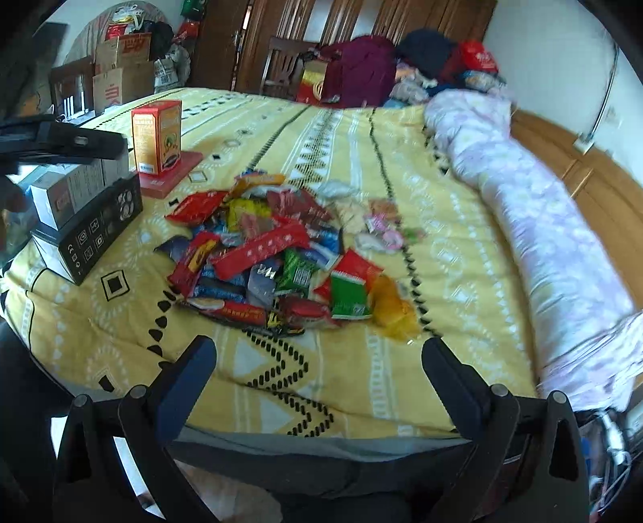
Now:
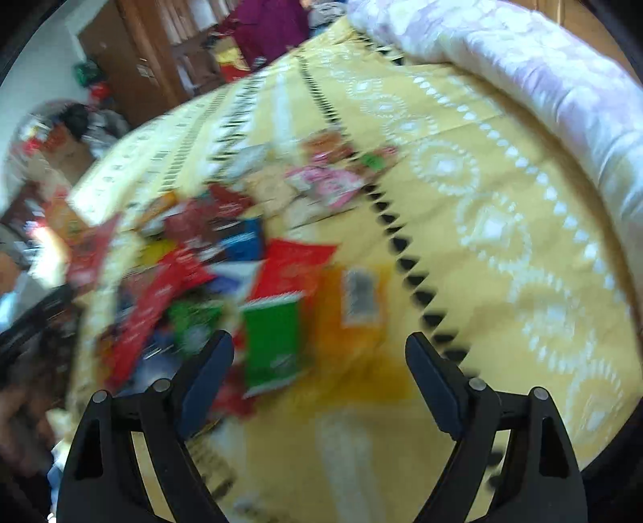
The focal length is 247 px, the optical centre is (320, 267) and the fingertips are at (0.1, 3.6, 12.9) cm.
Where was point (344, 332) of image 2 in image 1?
[401, 301]
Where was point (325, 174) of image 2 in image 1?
[386, 228]
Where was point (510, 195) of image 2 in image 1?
[476, 286]
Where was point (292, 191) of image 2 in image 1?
[364, 227]
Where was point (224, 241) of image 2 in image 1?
[320, 232]
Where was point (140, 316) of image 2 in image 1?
[257, 243]
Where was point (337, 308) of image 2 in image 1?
[394, 292]
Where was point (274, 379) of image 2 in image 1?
[351, 315]
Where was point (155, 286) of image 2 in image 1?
[279, 232]
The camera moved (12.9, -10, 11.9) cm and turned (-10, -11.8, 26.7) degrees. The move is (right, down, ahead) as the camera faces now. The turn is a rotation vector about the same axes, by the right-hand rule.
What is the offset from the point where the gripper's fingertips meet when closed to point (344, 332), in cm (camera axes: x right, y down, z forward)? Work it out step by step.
In image 1: (401, 301)
Lens distortion: small
Without the rotation = (401, 301) rotated by (10, 11.8, -26.7) degrees = (458, 204)
Shift in y = 204 - 332 = -128 px
Pixels from centre = 204 - 267 = -63 px
Depth = (focal length × move down - pixels from centre × move ahead) / shift = (247 × (-10) - (-63) × 11.9) / (-128) = (-2470 - (-749.7)) / (-128) = -1720.3 / (-128) = 13.4 cm
Right of the camera = (x - centre x) × depth / focal length = (344 - 320) × 13.4 / 247 = 1.3 cm
Down from the camera = (y - centre y) × depth / focal length = (332 - 267) × 13.4 / 247 = 3.5 cm
From the fingertips = (right, down, depth) - fingertips = (1.3, 3.5, 13.4) - (0.1, 3.6, 12.9) = (1.2, -0.1, 0.5) cm
Between the fingers? yes
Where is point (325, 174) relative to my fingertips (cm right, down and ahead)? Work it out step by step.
In image 1: (386, 228)
Lens distortion: small
Without the rotation = (386, 228) rotated by (10, 11.8, -26.7) degrees = (409, 137)
Shift in x = 409 - 325 = 84 px
Pixels from centre = 409 - 320 = 89 px
Depth = (focal length × move right - pixels from centre × move ahead) / shift = (247 × 12.9 - 89 × 11.9) / 84 = (3186.3 - 1059.1) / 84 = 2127.2 / 84 = 25.3 cm
Right of the camera ≈ 0.5 cm
Down from the camera ≈ -10.0 cm
From the fingertips = (right, down, depth) - fingertips = (0.5, -10.0, 25.3) - (0.1, 3.6, 12.9) = (0.4, -13.6, 12.4) cm
Between the fingers? no
